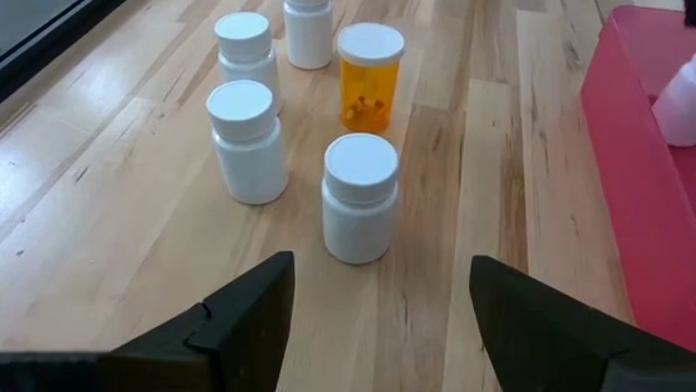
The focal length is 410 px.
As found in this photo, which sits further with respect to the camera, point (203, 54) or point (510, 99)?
point (203, 54)

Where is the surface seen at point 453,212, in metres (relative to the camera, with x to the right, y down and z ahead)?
(0.069, 0.011, 0.262)

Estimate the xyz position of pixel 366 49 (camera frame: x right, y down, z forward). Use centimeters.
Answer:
(1.2, -9.4, 26.2)

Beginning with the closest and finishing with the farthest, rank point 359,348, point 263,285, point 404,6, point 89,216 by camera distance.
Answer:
point 263,285 → point 359,348 → point 89,216 → point 404,6

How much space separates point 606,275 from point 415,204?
121 mm

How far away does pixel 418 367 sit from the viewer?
0.655 feet

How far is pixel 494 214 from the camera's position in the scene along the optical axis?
0.26 m

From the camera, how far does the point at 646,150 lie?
0.23m

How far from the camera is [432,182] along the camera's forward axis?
0.28 metres

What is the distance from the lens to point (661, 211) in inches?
8.02

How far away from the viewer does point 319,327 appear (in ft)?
0.70

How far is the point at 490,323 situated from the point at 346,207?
0.11 m

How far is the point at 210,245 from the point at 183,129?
0.11 m

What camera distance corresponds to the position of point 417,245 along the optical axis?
0.807 feet

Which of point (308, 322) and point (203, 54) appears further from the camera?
point (203, 54)

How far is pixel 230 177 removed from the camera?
24.8cm

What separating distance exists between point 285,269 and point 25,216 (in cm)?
24.7

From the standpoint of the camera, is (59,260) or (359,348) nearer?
(359,348)

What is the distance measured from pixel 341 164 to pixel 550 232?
0.15m

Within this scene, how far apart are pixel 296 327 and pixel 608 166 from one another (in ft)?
0.76

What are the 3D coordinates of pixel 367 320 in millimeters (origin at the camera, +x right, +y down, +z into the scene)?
(10, 67, 215)

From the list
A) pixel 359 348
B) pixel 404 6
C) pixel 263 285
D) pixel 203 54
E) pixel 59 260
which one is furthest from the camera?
pixel 404 6

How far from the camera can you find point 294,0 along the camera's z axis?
0.31 meters
